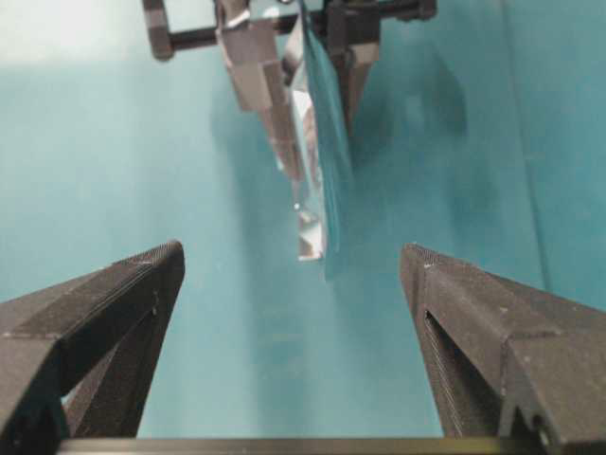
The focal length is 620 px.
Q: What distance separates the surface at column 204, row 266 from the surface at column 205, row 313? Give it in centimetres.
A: About 2.9 centimetres apart.
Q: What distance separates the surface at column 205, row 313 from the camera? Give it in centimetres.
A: That's 38.5 centimetres.
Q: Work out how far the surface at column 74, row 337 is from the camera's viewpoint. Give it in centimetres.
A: Estimated at 9.6 centimetres.
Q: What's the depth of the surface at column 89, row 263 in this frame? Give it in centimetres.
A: Maybe 38.7 centimetres.
